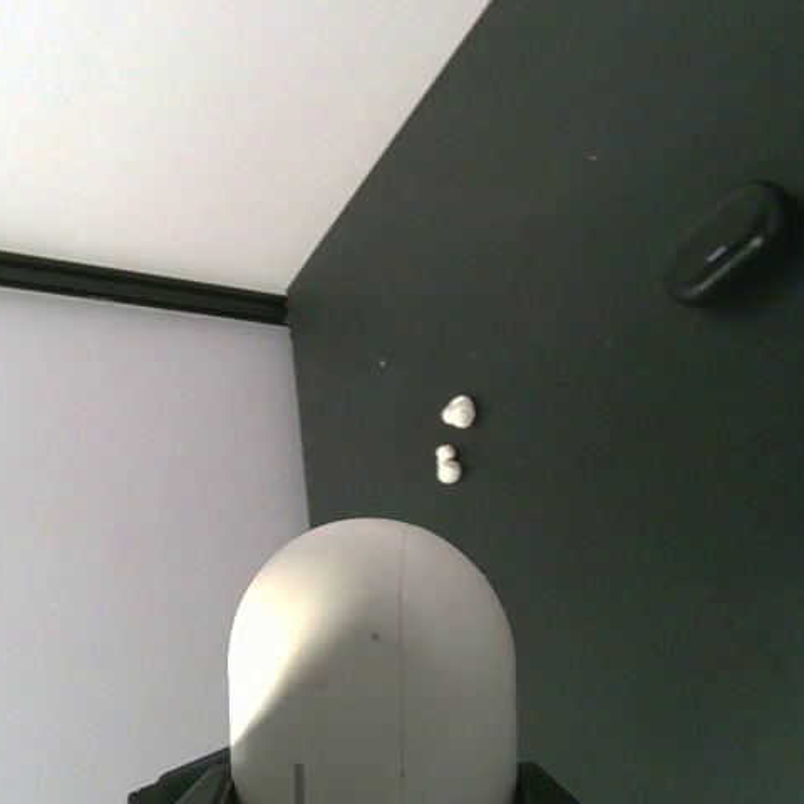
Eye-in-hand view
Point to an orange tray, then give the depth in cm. I can't see the orange tray here.
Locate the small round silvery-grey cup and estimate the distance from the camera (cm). The camera can't see the small round silvery-grey cup from here.
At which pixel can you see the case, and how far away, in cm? (727, 247), 32.3 cm
